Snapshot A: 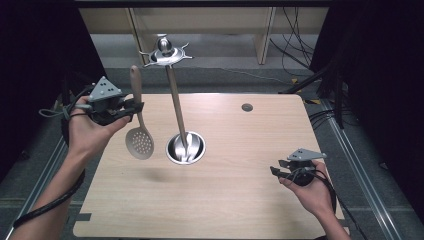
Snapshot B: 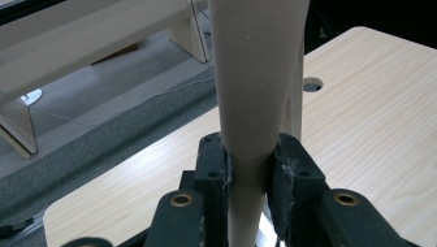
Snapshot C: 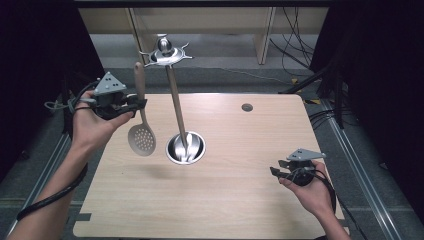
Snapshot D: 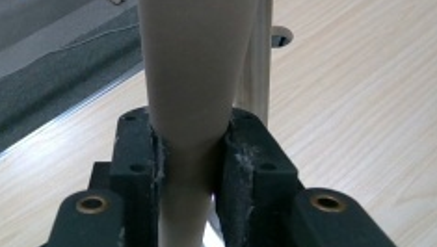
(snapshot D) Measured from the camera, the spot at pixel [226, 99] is 0.09 metres away.
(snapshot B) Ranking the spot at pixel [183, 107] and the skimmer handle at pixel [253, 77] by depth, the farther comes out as the spot at pixel [183, 107].
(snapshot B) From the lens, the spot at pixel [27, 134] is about 1.50 metres away.
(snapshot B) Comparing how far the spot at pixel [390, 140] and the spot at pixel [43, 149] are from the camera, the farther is the spot at pixel [43, 149].
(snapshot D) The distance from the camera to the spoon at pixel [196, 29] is 0.07 metres.
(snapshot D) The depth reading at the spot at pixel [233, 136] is 0.09 metres.
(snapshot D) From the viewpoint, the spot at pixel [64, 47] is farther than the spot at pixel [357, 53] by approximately 0.98 metres.
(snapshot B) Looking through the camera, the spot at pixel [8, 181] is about 1.36 metres away.
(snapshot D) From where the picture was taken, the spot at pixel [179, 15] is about 0.07 metres away.
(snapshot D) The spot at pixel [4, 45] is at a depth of 1.57 metres.
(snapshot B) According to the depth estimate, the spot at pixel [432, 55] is 0.57 metres from the camera.
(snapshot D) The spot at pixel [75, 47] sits 1.53 metres from the camera.
